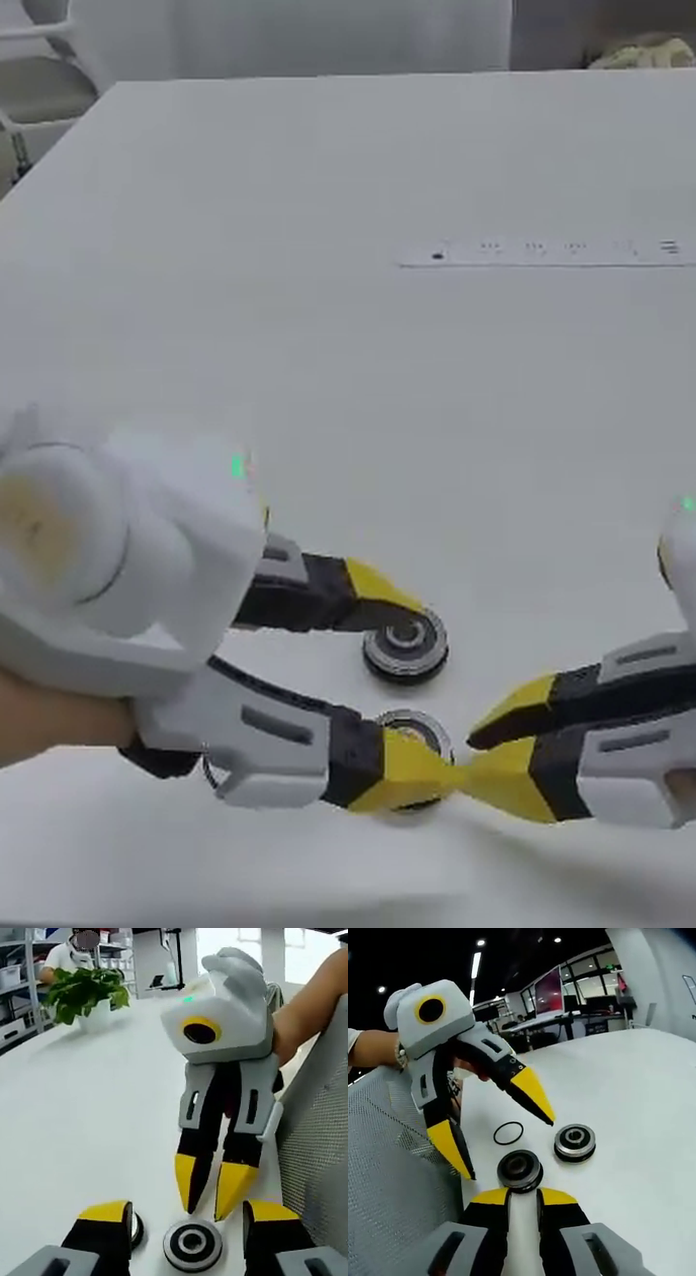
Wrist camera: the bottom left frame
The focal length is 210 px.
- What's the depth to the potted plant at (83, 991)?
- ~0.674 meters
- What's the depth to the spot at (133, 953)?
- ~3.796 meters
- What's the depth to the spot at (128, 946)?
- ~3.518 meters
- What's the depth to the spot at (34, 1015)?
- ~1.973 meters
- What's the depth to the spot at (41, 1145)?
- ~0.258 meters
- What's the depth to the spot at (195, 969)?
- ~4.532 meters
